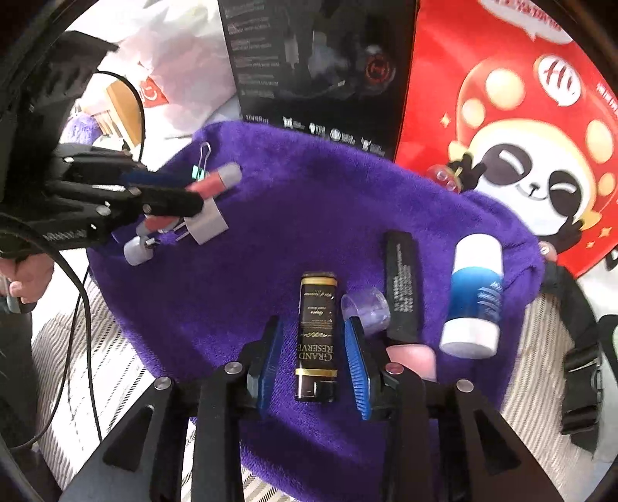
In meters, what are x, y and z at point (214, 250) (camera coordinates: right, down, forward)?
(-0.078, -0.009, 0.175)

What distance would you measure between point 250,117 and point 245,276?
0.739 feet

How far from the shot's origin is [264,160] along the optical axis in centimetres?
21.4

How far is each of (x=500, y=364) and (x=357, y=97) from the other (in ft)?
0.75

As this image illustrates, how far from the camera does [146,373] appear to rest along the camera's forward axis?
132 millimetres

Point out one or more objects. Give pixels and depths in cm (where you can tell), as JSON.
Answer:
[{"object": "black stick", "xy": [402, 286], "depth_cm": 13.9}, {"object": "clear cap", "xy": [365, 307]}, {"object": "purple towel", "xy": [309, 216], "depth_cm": 18.3}]

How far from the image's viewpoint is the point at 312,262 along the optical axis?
0.16m

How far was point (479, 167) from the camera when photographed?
0.13 metres

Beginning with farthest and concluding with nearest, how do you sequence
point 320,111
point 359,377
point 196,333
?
point 320,111
point 196,333
point 359,377

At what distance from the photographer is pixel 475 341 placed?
98mm

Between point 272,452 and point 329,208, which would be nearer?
point 272,452

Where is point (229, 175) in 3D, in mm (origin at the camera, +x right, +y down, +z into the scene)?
(-57, -58, 144)

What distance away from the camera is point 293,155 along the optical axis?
0.654 feet

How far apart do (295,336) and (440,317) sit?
94 millimetres

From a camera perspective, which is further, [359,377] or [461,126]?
[461,126]

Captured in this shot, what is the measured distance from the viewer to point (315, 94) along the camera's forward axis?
0.623 feet

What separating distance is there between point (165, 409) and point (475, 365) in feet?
0.53

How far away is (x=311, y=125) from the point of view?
22.6 cm
